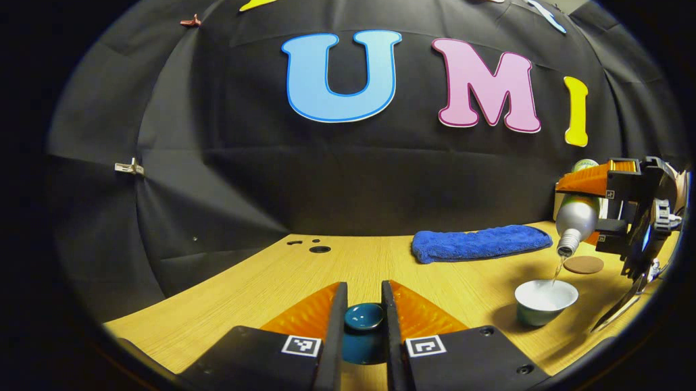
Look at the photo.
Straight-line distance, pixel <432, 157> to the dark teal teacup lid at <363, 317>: 20.2 inches.
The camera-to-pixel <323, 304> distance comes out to 4.4 inches.
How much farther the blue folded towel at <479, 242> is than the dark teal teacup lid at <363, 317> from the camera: 12.5 inches.
